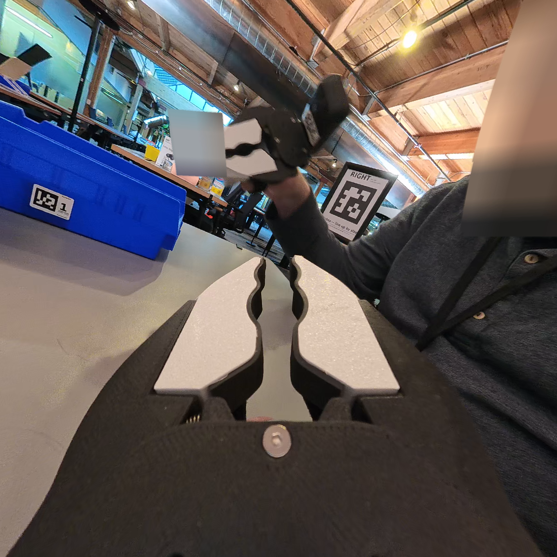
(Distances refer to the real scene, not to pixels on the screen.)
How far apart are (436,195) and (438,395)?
455 millimetres

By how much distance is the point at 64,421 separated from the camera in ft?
0.42

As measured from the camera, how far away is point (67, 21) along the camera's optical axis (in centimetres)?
461.3

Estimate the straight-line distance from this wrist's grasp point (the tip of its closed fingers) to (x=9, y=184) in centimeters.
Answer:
36.3

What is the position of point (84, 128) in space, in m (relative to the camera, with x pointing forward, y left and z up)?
(4.344, 3.605, 2.780)

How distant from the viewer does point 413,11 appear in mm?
2518

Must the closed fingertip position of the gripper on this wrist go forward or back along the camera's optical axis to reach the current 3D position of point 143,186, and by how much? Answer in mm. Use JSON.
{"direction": "forward", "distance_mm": 167}

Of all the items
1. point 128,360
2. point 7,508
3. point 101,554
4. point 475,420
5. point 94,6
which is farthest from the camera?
point 94,6

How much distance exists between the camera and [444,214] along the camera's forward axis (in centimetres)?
37.7

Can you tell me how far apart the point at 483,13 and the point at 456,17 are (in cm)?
24.5

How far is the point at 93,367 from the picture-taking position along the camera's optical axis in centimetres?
16.5

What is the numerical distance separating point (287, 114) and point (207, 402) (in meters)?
0.34

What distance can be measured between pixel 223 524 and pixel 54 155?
0.39 meters

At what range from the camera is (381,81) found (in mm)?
3677

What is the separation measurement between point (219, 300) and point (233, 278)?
0.65 inches

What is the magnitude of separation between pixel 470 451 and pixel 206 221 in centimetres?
239.6

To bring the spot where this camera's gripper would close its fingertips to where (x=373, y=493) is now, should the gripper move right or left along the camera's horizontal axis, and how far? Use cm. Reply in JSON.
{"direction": "right", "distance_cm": 1.7}

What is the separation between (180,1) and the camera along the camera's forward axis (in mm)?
2957

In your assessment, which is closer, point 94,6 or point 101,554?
point 101,554

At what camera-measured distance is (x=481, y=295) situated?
0.30 meters

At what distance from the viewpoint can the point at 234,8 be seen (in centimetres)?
273.2

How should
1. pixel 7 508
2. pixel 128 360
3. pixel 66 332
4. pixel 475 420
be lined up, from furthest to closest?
pixel 475 420, pixel 66 332, pixel 7 508, pixel 128 360

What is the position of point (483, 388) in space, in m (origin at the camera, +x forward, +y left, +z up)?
(0.276, -0.242, -0.130)

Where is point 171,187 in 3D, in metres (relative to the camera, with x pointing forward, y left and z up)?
(0.496, 0.227, 0.193)

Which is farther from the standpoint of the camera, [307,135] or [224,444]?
[307,135]

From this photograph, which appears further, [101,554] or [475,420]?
[475,420]

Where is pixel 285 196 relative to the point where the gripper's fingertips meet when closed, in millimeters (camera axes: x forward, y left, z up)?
(230, -12, 121)
